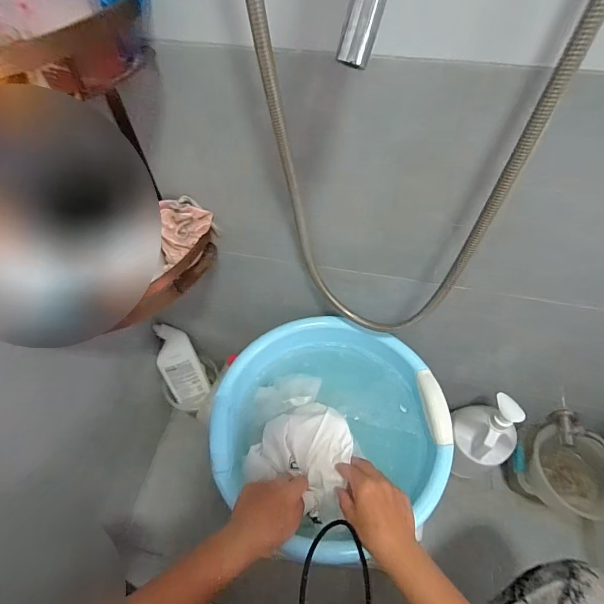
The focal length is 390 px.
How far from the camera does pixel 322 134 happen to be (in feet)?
1.43

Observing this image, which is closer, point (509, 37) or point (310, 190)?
point (509, 37)

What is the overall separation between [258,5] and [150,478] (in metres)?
0.99

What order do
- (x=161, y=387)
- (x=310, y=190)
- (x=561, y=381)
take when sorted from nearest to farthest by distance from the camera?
1. (x=310, y=190)
2. (x=561, y=381)
3. (x=161, y=387)

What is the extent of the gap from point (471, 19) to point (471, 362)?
2.300ft

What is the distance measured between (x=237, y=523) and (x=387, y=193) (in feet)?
1.44

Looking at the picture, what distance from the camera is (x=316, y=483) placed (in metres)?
0.57

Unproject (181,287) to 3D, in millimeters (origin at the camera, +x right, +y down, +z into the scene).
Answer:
(-173, -21, 564)

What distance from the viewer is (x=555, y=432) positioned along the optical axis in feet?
2.81

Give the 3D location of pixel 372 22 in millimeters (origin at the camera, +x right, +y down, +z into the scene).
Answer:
(47, -187, 262)

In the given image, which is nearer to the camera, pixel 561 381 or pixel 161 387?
pixel 561 381

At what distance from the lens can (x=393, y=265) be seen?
57.1cm

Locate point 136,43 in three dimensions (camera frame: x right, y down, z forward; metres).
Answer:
(-0.154, -0.240, 0.364)

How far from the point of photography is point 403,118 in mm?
408

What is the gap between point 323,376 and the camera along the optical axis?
68.8cm

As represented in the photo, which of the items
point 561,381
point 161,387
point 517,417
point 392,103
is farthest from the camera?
point 161,387

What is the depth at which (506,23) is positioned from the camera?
319 millimetres

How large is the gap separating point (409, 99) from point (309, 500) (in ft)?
1.69

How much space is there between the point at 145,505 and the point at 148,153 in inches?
32.15

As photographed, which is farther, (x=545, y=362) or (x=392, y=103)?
(x=545, y=362)

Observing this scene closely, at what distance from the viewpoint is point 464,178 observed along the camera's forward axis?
43.6cm

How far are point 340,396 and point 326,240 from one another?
0.908 ft

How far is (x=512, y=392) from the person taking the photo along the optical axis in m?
0.87
